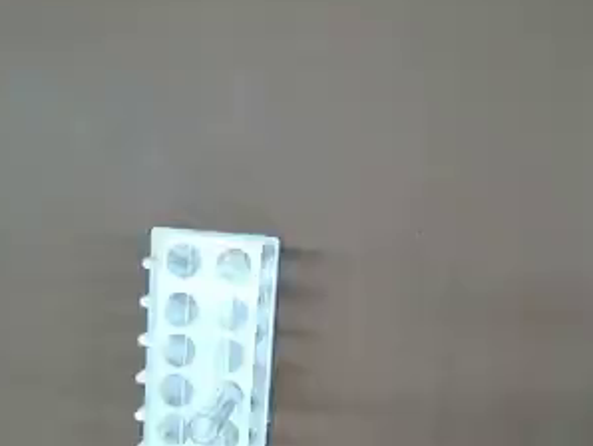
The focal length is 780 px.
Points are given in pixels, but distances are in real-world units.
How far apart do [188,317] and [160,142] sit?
0.528 feet

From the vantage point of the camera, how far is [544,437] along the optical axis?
592 millimetres

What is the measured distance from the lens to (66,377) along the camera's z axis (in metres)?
0.64

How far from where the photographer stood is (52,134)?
0.63 m

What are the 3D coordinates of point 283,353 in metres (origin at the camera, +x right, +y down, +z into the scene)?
(-0.010, 0.104, 0.614)

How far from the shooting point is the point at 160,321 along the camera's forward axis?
1.738 ft

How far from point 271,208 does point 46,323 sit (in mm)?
205

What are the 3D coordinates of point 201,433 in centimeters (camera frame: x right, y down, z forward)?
(-6.5, 14.5, 52.6)

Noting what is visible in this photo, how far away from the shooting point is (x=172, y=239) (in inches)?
20.89

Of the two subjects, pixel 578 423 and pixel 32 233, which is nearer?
pixel 578 423

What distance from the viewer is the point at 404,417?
0.60 m

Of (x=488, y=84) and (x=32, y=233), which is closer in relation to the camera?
(x=488, y=84)

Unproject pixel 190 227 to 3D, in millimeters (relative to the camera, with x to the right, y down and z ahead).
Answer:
(-82, 5, 622)

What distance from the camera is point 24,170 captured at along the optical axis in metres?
0.64

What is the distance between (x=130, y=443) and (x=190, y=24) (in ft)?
1.09

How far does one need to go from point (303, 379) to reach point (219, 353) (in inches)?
4.42

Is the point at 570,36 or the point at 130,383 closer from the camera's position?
the point at 570,36

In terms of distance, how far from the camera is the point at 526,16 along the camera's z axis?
592 millimetres

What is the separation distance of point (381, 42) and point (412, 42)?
0.94 inches

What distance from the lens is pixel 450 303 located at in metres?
0.60

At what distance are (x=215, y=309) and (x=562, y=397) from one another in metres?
0.28
